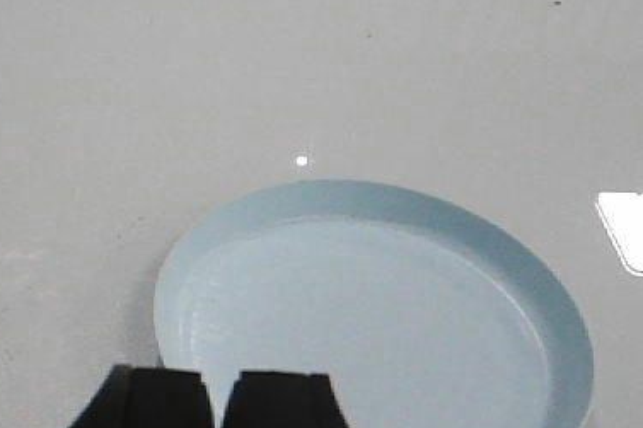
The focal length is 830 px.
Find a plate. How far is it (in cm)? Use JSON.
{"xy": [449, 341], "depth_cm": 37.6}
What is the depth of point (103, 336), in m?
0.368
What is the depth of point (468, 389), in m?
0.356
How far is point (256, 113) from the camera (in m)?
0.512
